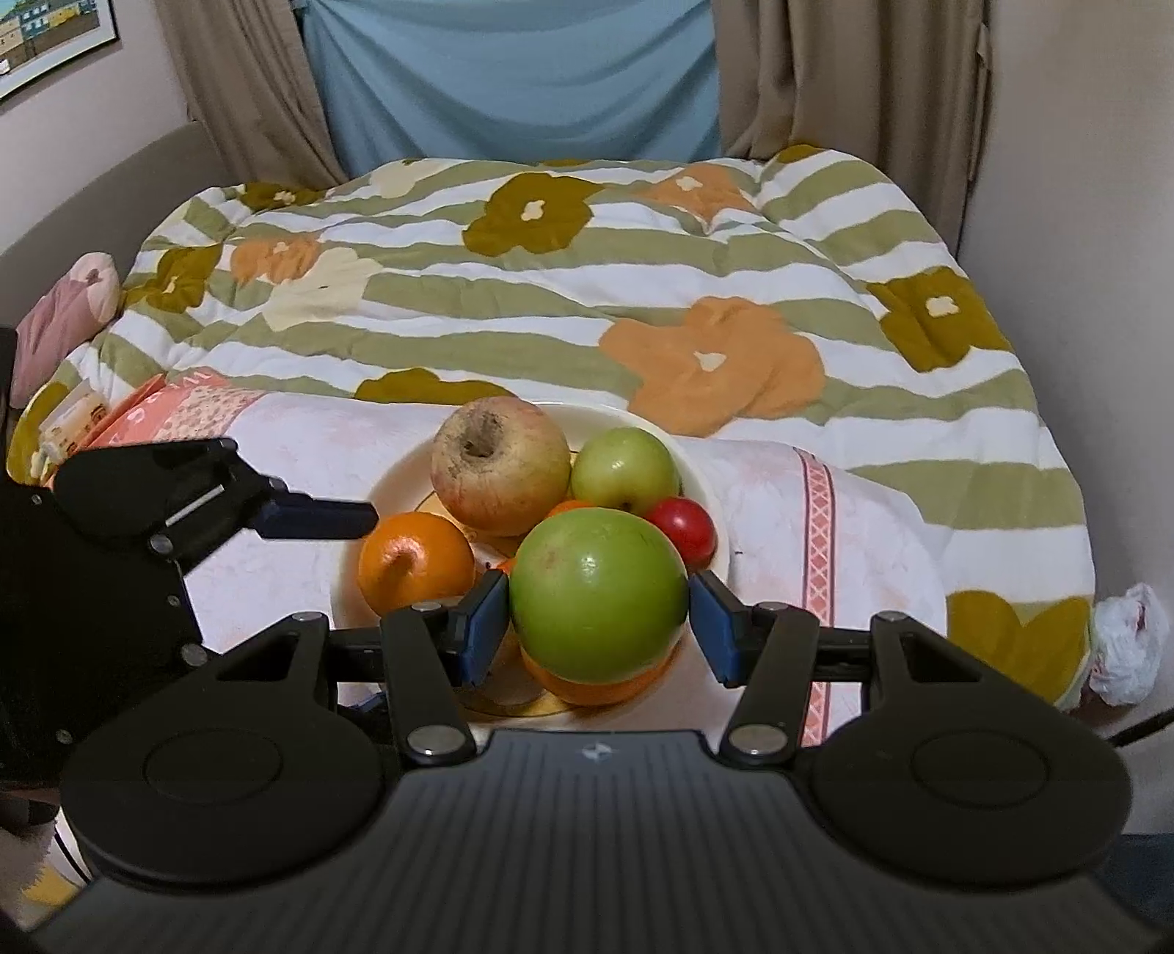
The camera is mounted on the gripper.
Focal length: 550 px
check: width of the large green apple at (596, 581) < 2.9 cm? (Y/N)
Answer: N.
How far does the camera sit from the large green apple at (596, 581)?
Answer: Approx. 12.6 cm.
